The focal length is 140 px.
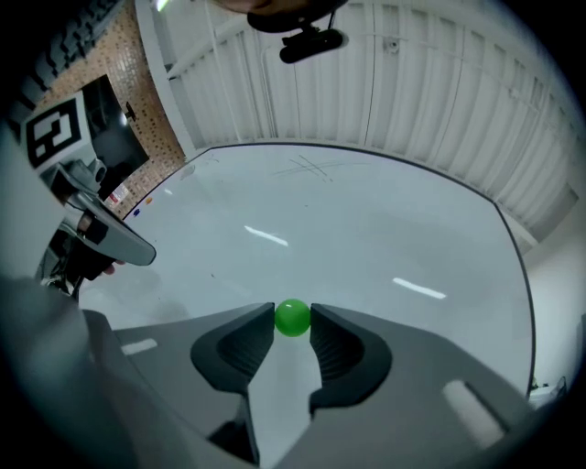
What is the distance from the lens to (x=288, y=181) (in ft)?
0.89

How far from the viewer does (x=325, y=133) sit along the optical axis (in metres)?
1.36

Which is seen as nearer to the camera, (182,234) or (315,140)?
(182,234)

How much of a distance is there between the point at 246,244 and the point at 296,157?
28.7cm

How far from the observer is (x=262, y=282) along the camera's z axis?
149 mm

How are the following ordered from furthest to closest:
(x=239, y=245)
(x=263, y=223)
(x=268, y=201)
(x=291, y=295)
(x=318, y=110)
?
(x=318, y=110) > (x=268, y=201) > (x=263, y=223) > (x=239, y=245) > (x=291, y=295)

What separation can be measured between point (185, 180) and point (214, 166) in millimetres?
110

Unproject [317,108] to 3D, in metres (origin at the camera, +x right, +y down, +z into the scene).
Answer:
(0.242, -1.344, 1.173)

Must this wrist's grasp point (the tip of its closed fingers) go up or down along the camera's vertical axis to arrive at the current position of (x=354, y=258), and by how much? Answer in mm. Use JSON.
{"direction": "up", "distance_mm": 24}

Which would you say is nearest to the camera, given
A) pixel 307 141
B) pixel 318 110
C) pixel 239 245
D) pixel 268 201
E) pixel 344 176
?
pixel 239 245

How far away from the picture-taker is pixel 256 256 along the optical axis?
6.76 inches

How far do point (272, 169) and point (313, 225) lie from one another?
210 mm

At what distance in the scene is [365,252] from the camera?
6.20 inches

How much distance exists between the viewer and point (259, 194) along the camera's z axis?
0.26m

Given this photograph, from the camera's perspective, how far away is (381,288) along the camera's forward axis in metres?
0.13

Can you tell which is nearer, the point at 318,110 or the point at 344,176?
the point at 344,176

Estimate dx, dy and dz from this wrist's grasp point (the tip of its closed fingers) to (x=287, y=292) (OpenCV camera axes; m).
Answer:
(0.000, 0.009, 0.033)

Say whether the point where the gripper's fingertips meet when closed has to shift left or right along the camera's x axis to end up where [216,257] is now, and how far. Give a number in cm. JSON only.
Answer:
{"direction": "left", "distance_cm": 10.2}

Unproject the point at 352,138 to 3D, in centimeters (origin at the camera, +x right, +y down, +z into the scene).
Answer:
(65.1, -106.3, 130.1)

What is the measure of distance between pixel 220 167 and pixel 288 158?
22.1 centimetres

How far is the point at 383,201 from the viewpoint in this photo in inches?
8.20

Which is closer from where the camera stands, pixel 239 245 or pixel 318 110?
pixel 239 245

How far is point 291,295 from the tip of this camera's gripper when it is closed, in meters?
0.03

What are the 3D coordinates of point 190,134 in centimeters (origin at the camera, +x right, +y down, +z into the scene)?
(-189.9, -182.5, 184.7)

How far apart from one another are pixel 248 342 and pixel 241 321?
0.045 ft

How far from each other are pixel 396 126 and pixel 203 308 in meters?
1.87

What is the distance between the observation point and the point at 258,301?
13.6 cm
